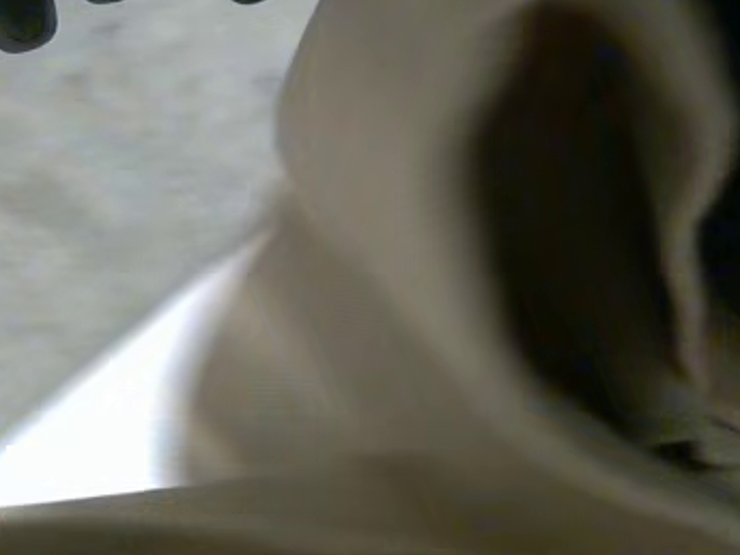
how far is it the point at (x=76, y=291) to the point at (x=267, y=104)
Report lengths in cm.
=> Looks like 18.7cm.
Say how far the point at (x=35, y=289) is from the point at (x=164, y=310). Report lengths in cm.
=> Around 8.3cm, point to point.
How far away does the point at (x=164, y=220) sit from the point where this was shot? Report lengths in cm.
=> The camera is 54.1cm from the point at (x=164, y=220).
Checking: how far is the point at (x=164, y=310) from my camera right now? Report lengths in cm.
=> I'd estimate 53.4cm.
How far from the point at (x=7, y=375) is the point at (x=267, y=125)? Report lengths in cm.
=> ~24.1cm
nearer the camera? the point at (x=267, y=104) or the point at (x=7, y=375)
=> Going with the point at (x=7, y=375).
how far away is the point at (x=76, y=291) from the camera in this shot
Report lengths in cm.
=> Maybe 50.9cm.
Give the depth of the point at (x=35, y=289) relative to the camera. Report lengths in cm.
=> The depth is 49.6cm.
